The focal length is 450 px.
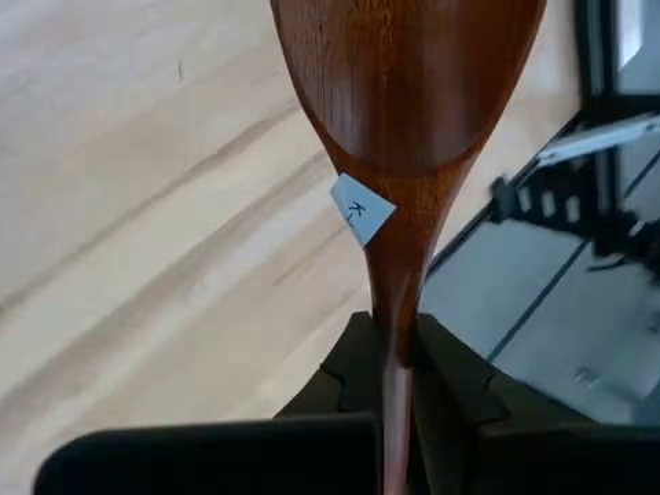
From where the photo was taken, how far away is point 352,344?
0.284ft

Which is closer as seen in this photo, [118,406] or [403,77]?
[403,77]

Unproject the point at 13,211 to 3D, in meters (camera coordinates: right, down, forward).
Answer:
(-0.180, -0.021, 0.262)

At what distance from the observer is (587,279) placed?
2838 mm

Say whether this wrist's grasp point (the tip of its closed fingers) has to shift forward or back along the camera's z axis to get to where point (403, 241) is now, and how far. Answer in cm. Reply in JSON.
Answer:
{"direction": "back", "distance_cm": 1.8}

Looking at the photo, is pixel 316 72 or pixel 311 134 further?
pixel 311 134

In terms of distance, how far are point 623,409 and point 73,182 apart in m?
3.834

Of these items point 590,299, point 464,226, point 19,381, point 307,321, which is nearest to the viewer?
point 19,381

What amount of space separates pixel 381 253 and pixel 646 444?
0.061 metres

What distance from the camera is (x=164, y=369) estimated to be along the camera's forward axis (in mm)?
343

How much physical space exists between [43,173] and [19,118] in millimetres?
31

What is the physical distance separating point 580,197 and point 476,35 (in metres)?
0.723

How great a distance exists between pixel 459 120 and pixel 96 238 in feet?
0.892

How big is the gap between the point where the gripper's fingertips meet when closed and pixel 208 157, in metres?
0.247

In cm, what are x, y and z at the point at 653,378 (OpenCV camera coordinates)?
(244.1, 98.9, 318.9)

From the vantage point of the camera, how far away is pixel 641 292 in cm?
351.7

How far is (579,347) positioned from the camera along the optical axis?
3.067m

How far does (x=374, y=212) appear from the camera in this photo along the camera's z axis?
0.089 meters

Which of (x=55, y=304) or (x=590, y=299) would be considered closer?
(x=55, y=304)

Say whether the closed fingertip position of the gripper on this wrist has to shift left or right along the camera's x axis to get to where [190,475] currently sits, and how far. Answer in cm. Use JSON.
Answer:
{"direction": "left", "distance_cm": 2.7}

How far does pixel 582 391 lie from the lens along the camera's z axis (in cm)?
327.7

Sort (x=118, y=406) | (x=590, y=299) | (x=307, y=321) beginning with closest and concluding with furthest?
(x=118, y=406) → (x=307, y=321) → (x=590, y=299)

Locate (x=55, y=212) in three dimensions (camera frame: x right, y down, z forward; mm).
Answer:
(-164, -21, 274)

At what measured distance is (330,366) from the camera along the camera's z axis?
0.076 m

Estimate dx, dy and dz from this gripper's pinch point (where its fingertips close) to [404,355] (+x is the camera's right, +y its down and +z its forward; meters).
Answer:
(-0.001, 0.002, -0.019)

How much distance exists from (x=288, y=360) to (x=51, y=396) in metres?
0.183

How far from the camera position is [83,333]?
301mm
